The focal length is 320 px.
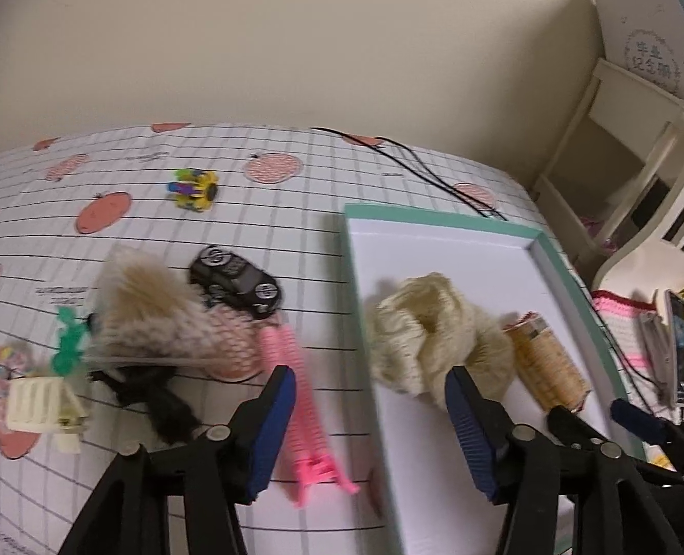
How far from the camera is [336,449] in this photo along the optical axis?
16.4 centimetres

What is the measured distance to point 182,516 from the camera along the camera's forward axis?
120 millimetres

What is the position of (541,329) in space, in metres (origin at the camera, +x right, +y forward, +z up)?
(0.154, 0.208, -0.039)

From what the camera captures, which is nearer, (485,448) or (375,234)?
(485,448)

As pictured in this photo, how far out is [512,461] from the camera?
64 millimetres

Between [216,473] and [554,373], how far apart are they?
0.740 ft

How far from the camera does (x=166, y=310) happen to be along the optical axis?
0.163 metres

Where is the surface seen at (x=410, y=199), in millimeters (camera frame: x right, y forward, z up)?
(76, 343, 88)

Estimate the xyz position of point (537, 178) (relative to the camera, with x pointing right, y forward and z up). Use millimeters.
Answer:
(376, 513, 199)

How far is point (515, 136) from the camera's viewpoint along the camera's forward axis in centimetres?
45.5

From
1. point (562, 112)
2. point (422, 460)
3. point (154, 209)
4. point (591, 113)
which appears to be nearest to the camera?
point (422, 460)

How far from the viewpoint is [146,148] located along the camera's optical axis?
340mm

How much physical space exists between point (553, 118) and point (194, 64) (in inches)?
23.53

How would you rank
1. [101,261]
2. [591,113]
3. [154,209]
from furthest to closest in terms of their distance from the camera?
[591,113], [154,209], [101,261]

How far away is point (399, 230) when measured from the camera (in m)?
0.286

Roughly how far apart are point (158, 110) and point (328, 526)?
57.0 centimetres

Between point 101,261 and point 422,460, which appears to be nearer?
point 422,460

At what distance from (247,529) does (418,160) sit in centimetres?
44.7

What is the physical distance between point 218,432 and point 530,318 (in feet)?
0.779

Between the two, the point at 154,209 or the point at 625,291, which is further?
the point at 625,291

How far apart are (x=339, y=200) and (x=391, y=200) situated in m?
0.059

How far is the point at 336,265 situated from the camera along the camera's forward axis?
25.8 centimetres

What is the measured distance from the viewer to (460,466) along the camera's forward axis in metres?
0.162
